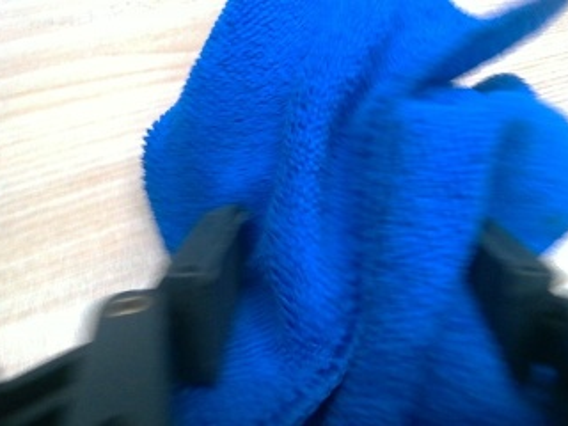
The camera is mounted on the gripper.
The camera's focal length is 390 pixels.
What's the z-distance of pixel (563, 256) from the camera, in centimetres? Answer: 11.1
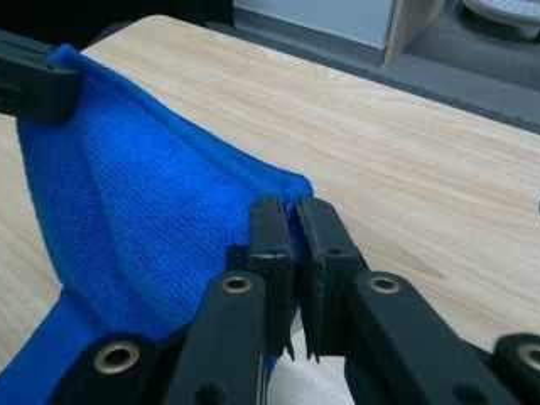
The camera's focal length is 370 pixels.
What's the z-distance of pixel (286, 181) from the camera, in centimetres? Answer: 11.4
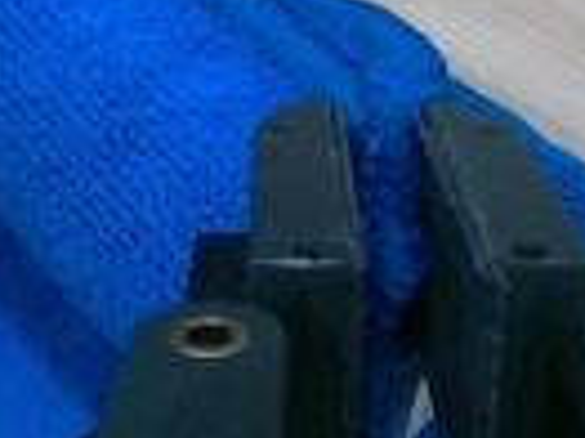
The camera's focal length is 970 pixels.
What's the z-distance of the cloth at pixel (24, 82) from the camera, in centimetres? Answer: 12.1
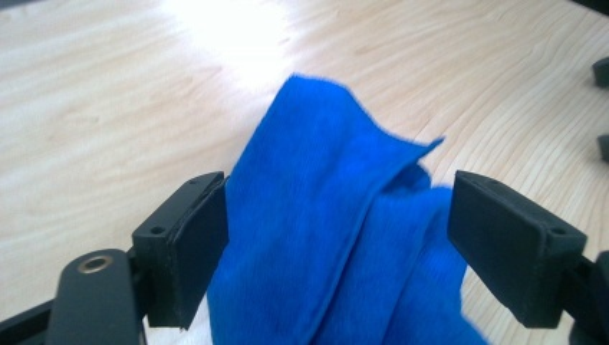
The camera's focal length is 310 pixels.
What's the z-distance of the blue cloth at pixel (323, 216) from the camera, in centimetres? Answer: 17.0
